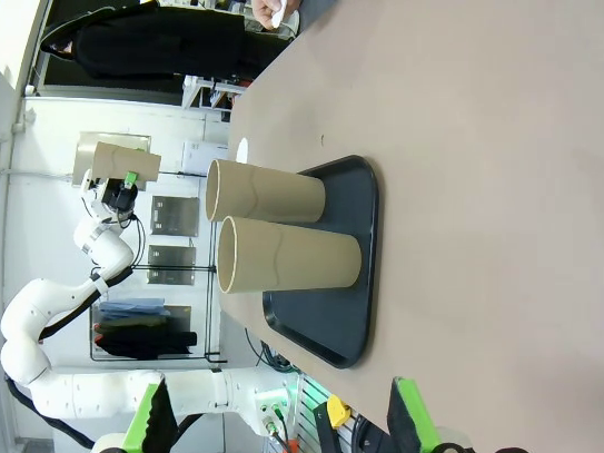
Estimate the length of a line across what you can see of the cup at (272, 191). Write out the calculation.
Real span: about 16.4 cm
Endpoints: (207, 190), (324, 192)
Span in the image = sqrt((324 - 207)^2 + (192 - 190)^2) = 117 px
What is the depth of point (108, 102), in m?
3.92
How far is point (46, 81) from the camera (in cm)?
372.6
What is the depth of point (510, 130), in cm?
27.2
